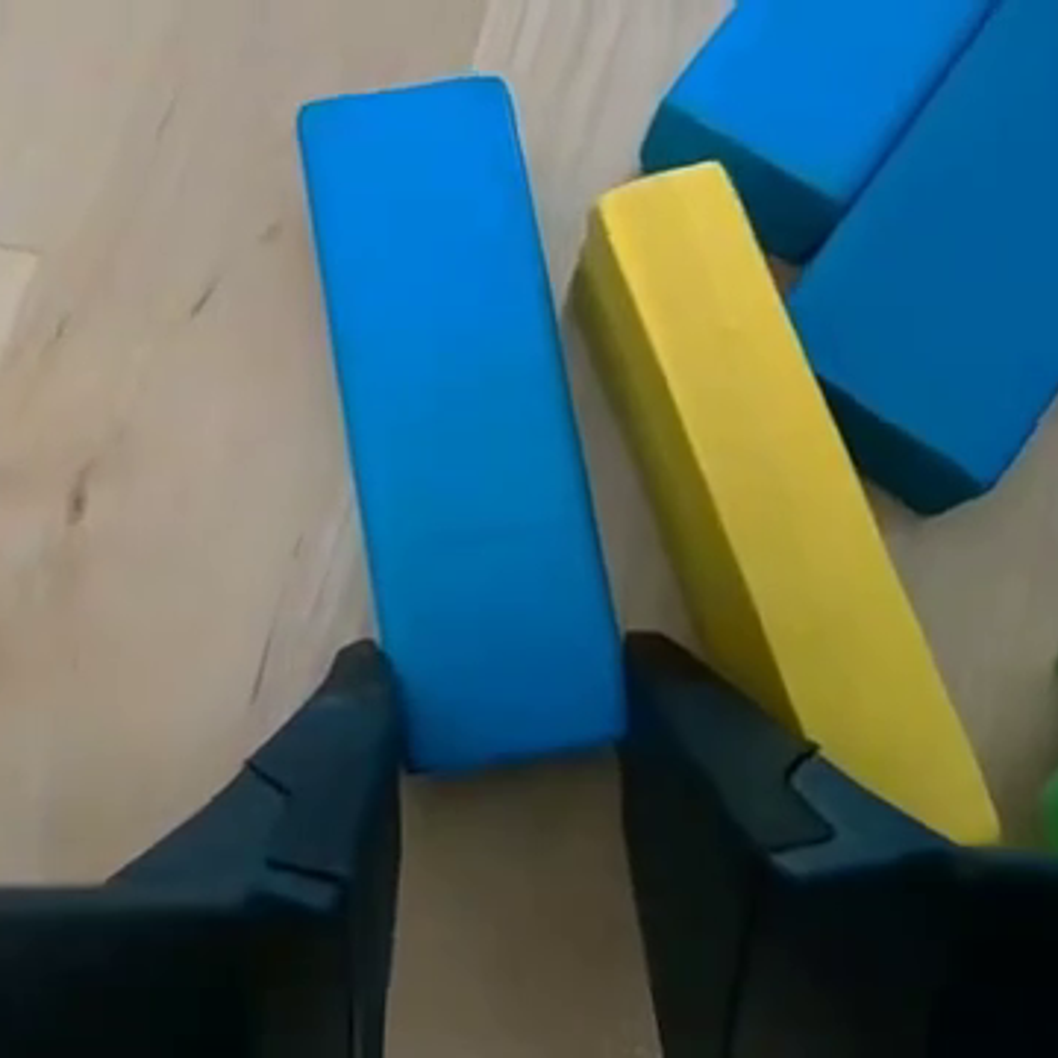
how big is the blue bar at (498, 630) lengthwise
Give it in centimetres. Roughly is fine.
7
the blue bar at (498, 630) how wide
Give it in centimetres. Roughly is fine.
2
